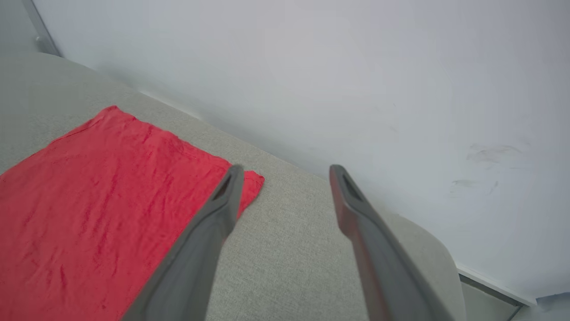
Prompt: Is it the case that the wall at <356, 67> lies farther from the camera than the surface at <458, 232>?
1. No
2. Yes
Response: 1

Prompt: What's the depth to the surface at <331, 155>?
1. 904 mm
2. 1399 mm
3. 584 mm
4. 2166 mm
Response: 3

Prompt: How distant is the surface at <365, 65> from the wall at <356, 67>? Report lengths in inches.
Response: 0.7 in.

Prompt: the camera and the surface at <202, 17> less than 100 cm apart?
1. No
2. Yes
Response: 2

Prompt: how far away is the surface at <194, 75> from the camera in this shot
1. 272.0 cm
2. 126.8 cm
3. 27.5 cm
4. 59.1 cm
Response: 4

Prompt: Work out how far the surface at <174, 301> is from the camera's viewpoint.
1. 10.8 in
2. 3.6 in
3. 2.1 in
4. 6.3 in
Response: 3

